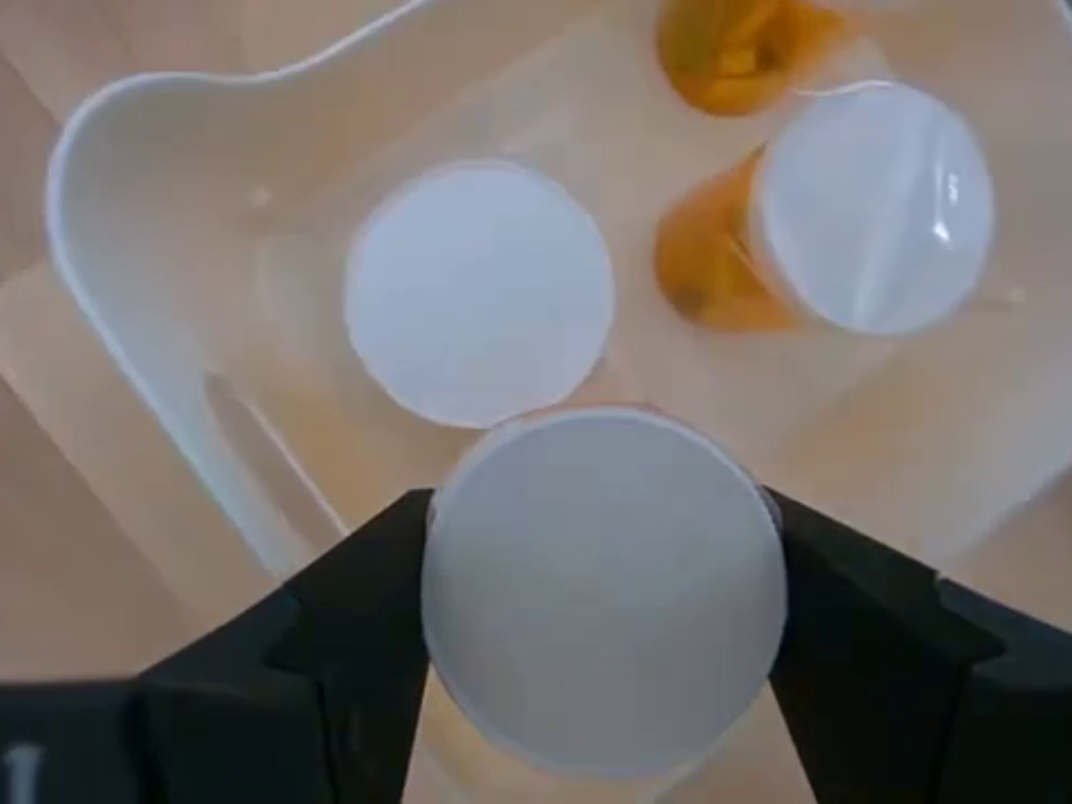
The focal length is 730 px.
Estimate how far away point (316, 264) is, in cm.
18.4
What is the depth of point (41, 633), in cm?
18.1
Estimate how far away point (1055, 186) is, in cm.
16.4
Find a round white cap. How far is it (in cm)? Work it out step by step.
Location: (874, 208)
Edges: (873, 83), (873, 333)
Size in the image = 333 - 83 = 250 px
Actual size ≈ 4.3 cm
Depth = focal length * actual size / size in the image = 730 * 4.3 / 250 = 12.6 cm
